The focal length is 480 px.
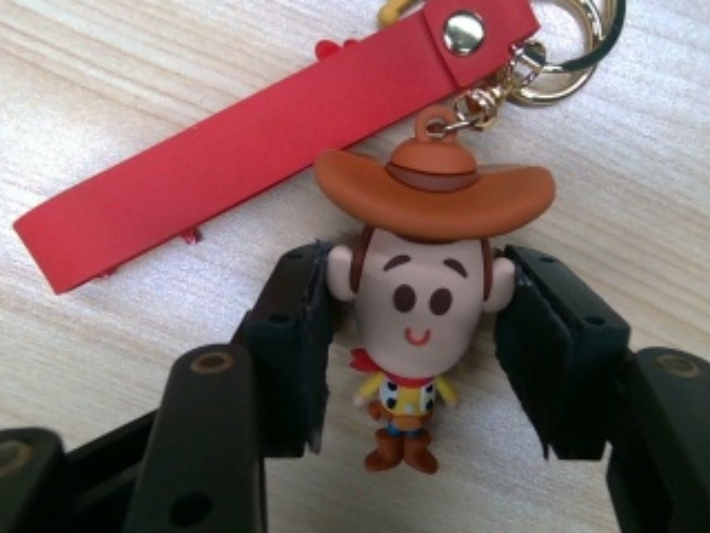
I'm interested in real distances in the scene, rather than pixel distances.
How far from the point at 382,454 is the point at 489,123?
2.71 inches

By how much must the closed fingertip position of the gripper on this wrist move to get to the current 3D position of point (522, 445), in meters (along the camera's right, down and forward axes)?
(0.026, 0.034, 0.002)

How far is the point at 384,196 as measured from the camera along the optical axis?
69mm

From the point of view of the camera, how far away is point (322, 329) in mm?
87

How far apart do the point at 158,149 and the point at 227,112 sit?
15 mm

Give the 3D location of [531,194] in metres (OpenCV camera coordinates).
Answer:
(0.026, -0.010, 0.069)

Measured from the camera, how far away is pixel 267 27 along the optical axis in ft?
0.324

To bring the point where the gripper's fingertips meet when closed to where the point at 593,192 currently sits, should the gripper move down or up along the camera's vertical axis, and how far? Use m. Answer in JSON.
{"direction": "up", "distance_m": 0.025}

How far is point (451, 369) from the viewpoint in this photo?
0.111m

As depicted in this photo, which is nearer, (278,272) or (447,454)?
(278,272)

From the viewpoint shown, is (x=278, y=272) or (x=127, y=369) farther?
(x=127, y=369)

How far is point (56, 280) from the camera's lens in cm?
9.7

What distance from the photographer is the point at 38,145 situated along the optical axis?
4.14 inches

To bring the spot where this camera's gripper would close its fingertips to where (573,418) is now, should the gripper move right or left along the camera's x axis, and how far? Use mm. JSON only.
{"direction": "right", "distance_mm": 20}

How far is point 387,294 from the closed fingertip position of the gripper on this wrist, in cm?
3.4

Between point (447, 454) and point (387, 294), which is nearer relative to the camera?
point (387, 294)

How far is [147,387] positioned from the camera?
0.372 ft

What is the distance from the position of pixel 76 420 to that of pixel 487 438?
0.319 ft

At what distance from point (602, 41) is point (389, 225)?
64 mm

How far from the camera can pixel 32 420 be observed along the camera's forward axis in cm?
11.6

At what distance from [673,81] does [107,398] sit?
0.143 meters

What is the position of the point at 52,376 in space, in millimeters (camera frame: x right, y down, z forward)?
(-70, 26, 114)

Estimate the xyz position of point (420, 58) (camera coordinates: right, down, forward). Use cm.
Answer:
(1.2, -3.9, 8.9)

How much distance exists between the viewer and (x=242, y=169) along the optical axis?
92mm
